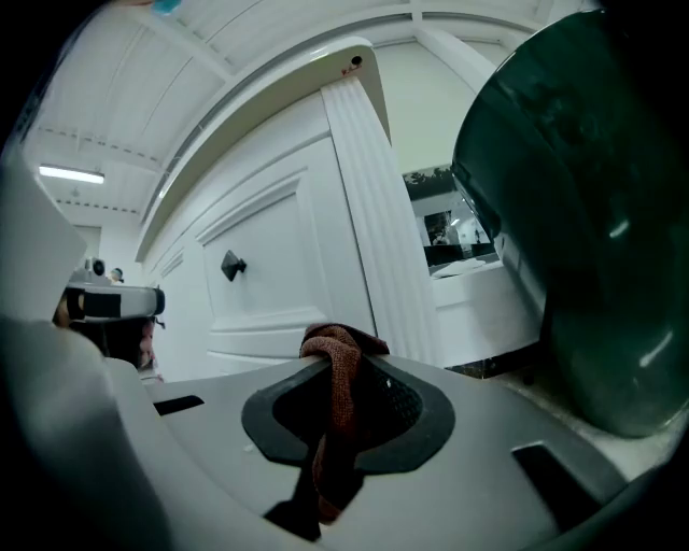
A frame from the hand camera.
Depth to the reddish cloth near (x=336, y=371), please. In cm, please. About 8.6 centimetres
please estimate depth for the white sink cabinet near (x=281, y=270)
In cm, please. About 16.6 centimetres
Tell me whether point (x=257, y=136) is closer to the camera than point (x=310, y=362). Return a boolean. False
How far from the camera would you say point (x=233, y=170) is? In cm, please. About 19.0 centimetres
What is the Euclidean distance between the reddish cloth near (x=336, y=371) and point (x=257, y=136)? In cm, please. About 30.3 centimetres
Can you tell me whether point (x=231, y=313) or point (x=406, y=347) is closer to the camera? Point (x=406, y=347)
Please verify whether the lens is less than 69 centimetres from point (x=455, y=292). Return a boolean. True
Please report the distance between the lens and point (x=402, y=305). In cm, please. About 12.5 centimetres
